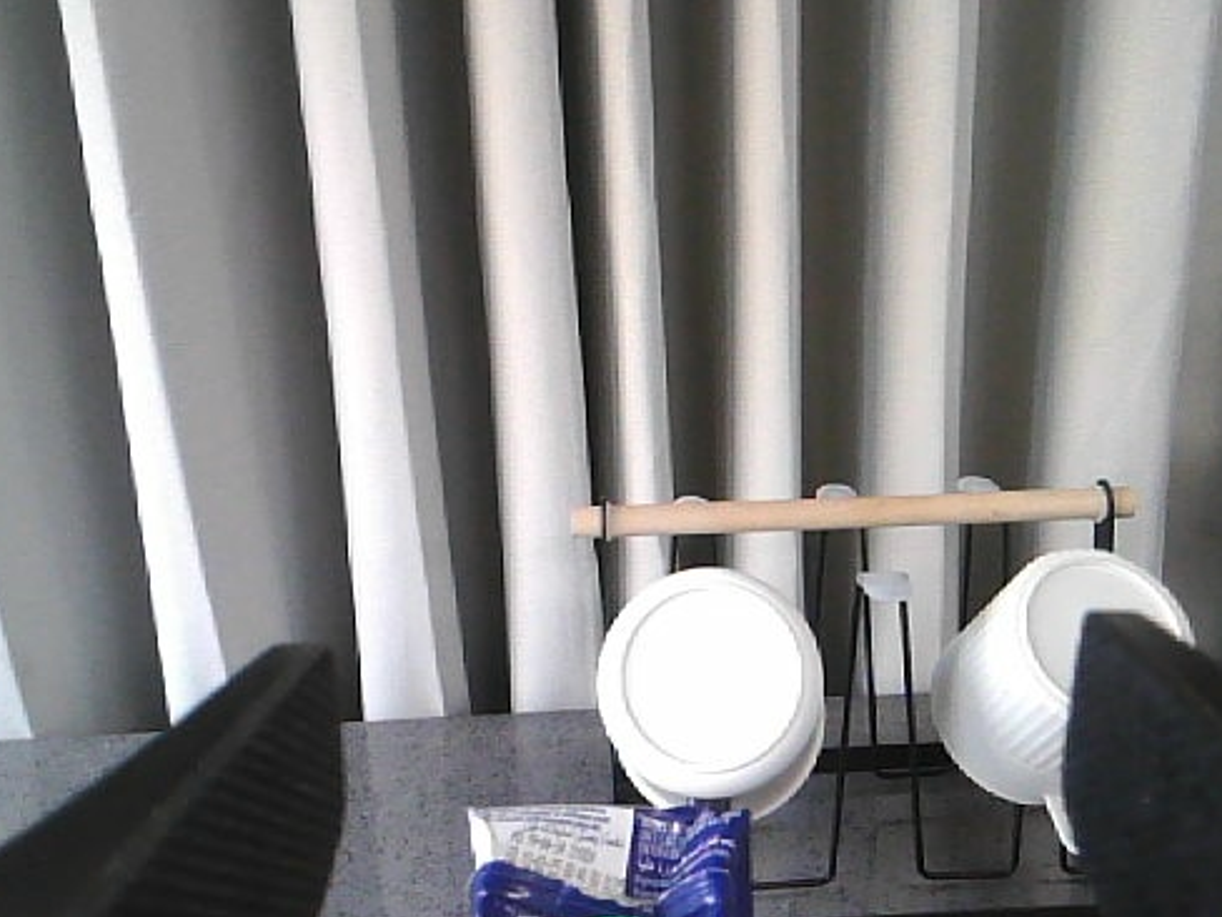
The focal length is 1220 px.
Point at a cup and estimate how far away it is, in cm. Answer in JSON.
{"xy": [1005, 680], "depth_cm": 47.7}
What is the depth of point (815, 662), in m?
0.468
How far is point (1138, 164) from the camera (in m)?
0.610
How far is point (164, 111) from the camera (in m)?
0.599
